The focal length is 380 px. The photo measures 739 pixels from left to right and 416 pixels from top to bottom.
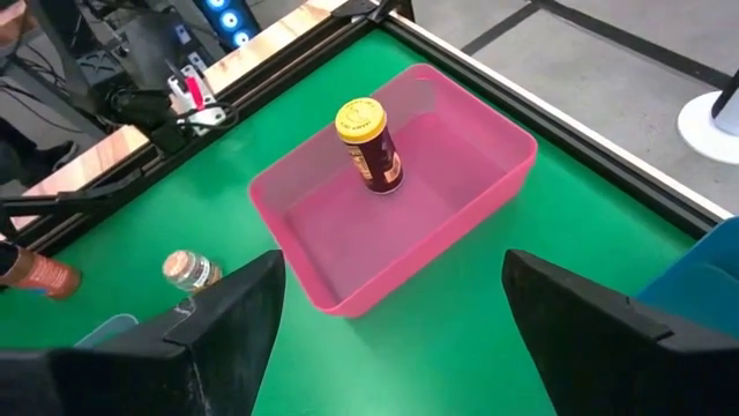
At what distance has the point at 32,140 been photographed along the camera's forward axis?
6.984 feet

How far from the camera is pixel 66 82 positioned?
43.0cm

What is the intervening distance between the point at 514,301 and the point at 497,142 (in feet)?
1.094

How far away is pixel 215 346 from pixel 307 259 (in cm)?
36.4

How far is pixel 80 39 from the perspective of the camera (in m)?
0.420

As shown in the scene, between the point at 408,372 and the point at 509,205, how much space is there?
0.197 metres

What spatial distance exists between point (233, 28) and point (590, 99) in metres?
1.653

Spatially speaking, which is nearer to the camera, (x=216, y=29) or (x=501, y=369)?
(x=501, y=369)

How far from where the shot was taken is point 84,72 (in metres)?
0.423

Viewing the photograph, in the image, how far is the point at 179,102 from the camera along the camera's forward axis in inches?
21.74

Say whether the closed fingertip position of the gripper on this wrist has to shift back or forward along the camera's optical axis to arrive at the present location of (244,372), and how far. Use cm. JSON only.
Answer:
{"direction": "back", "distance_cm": 3.1}

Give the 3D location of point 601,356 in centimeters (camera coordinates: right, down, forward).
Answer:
(4.4, 2.8, 7.0)

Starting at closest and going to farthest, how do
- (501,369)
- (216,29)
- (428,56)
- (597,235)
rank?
(501,369) < (597,235) < (428,56) < (216,29)

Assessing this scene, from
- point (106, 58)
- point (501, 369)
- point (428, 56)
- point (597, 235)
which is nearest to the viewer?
point (501, 369)

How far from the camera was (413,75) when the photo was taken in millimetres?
447

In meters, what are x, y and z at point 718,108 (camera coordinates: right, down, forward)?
(1.134, -0.317, 1.203)

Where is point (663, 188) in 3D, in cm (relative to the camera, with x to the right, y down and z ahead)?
(27.6, -1.6, 34.7)

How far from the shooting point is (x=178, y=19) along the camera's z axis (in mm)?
1795

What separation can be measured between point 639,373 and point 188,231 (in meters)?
0.526

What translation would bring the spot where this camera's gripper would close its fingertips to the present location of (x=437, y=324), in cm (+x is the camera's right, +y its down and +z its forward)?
(5.6, 9.3, 24.8)

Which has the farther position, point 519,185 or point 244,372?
point 519,185

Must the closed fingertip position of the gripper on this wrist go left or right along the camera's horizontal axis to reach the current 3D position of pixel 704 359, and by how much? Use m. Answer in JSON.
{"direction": "right", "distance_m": 0.036}

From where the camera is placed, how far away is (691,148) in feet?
4.105

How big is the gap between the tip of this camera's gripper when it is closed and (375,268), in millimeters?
295

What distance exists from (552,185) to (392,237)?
17.7 centimetres

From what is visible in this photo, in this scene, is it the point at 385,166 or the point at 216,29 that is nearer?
the point at 385,166

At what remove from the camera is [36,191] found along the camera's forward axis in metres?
0.651
